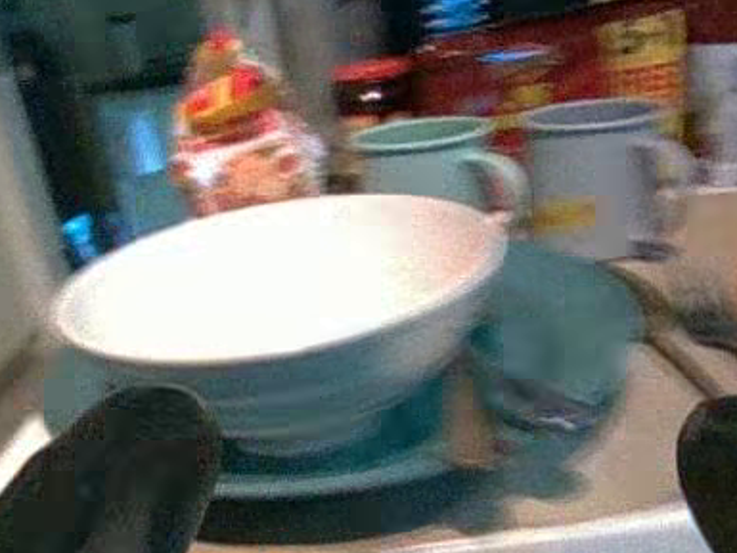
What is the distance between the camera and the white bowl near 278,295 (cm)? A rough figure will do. I'd say 33 cm.
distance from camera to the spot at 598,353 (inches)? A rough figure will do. 11 in.
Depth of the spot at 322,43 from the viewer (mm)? That's 621 mm.
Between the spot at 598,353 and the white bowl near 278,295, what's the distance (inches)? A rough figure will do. Approximately 5 in.
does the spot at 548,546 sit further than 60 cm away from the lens no
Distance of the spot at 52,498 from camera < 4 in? yes
